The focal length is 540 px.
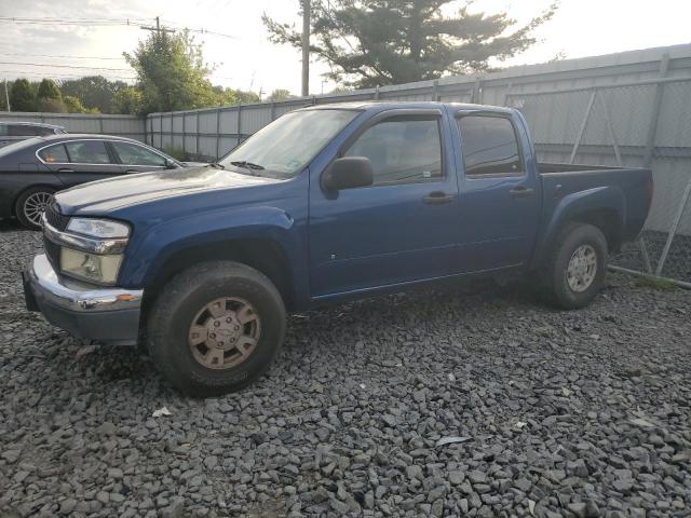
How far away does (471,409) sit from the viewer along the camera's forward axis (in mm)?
3297

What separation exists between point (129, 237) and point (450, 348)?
2.50m

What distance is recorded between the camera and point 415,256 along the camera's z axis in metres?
4.05

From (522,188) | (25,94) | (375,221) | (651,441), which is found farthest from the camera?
(25,94)

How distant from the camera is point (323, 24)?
24203 millimetres

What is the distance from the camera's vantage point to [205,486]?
2557 millimetres

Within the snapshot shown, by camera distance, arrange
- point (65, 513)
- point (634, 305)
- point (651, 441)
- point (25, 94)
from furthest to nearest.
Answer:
point (25, 94) > point (634, 305) > point (651, 441) > point (65, 513)

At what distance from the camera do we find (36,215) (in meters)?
8.28

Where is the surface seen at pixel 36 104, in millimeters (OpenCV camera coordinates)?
(-28772, -14411, 49812)

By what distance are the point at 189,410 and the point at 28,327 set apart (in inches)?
80.4

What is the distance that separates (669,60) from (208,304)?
6891 mm

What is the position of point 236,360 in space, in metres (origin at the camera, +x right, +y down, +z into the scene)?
(-0.68, 0.64, 3.37)

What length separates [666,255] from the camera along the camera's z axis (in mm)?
6184

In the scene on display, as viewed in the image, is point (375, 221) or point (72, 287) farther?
point (375, 221)

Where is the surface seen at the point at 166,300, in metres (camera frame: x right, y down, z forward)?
(-1.04, 0.24, 3.12)

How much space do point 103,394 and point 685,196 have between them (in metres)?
6.05

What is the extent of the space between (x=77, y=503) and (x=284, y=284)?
5.71 feet

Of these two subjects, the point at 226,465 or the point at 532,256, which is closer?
the point at 226,465

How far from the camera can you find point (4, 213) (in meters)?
8.09

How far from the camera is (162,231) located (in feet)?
10.1

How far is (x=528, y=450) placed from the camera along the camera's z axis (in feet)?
9.40

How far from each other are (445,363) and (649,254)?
4501 millimetres

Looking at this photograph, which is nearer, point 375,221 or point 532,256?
point 375,221
